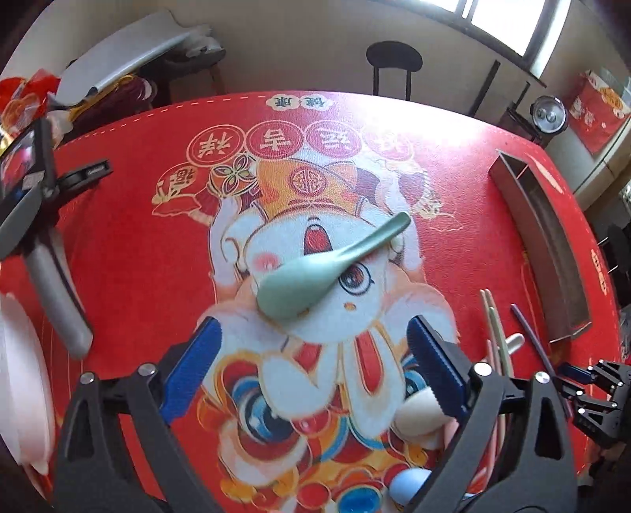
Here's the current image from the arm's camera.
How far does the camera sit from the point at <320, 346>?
16.8 centimetres

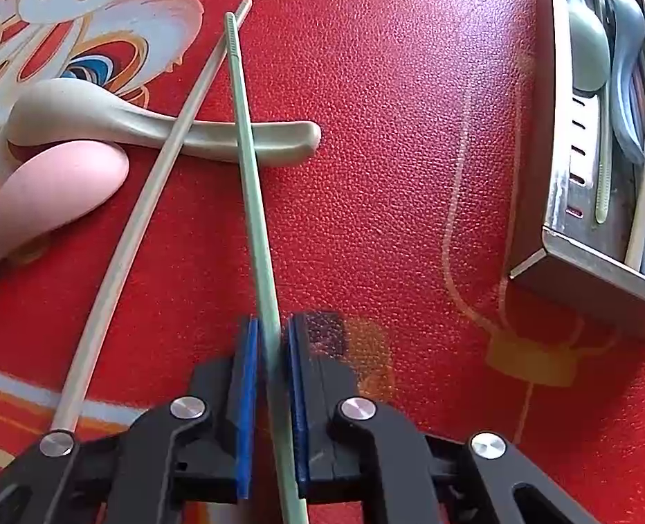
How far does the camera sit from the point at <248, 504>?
11.6 centimetres

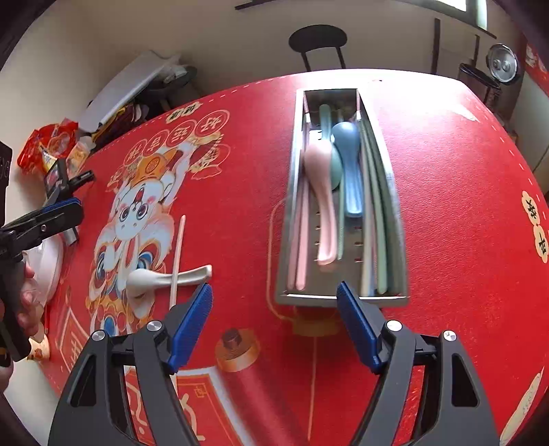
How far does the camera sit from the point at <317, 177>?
20.9 centimetres

